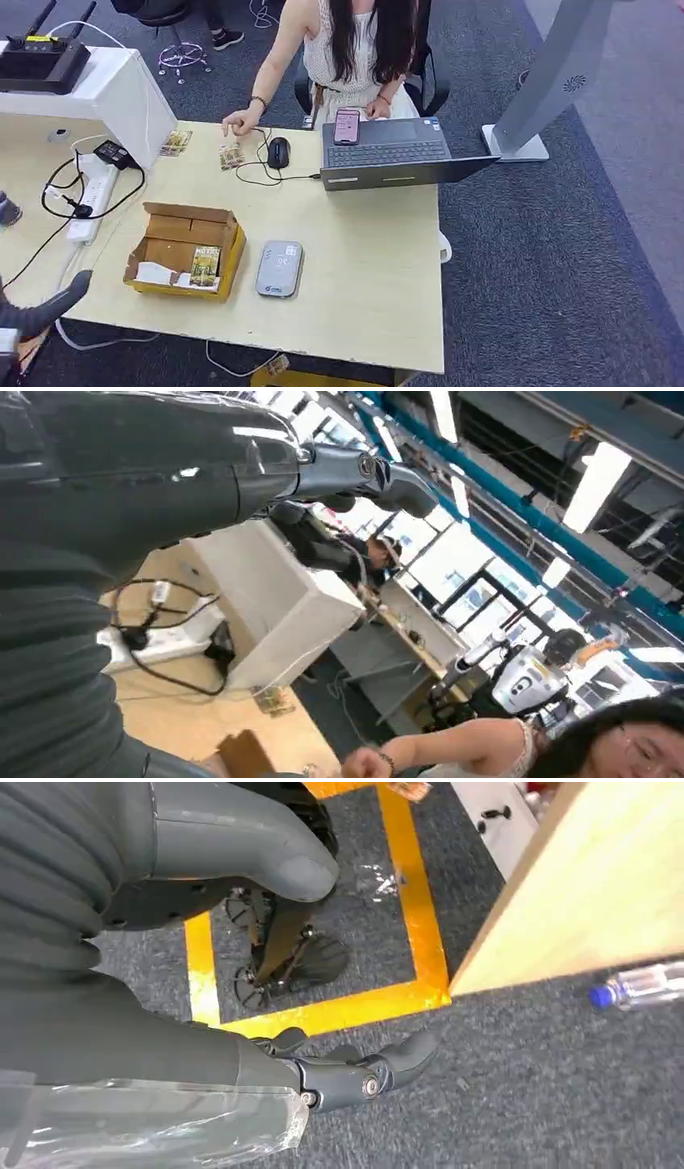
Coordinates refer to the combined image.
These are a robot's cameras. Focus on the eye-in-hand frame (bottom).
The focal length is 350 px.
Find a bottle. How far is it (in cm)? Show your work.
Pixel: (637, 987)
Edges: (634, 969), (640, 1005)
Span in the image = √((640 − 634)² + (1005 − 969)²) = 36 px
Actual span ≈ 6.2 cm
Distance from the camera = focal length × actual span / span in the image = 350 × 6.2 / 36 = 60.3 cm
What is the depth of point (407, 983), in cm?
68.7
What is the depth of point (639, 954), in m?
0.569
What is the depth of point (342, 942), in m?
0.722
